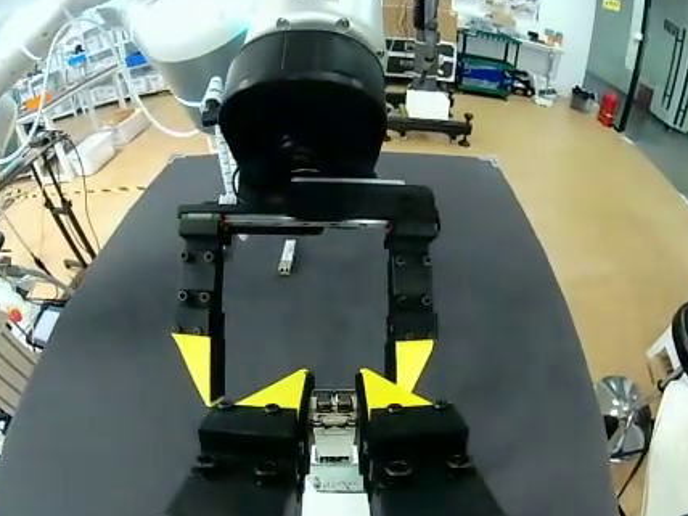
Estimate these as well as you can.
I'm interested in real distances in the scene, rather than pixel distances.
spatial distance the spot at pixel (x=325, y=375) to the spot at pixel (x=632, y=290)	1762 millimeters.
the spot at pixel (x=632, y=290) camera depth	1260 millimeters.
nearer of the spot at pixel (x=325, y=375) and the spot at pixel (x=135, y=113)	The spot at pixel (x=325, y=375).
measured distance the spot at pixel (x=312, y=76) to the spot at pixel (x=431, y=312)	116 millimeters.
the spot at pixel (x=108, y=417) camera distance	265 millimeters.
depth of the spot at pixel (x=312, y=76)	102 millimeters.
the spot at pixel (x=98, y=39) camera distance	2929 millimeters.
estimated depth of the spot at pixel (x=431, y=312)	157 millimeters.
